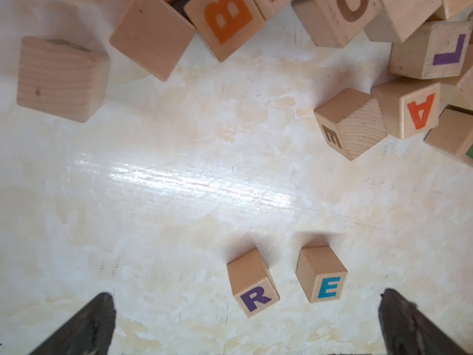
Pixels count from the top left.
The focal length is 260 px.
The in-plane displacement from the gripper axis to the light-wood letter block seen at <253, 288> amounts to 0.3 inches to the right and 3.2 inches down.
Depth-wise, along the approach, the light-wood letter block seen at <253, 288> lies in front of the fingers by 2.7 inches.
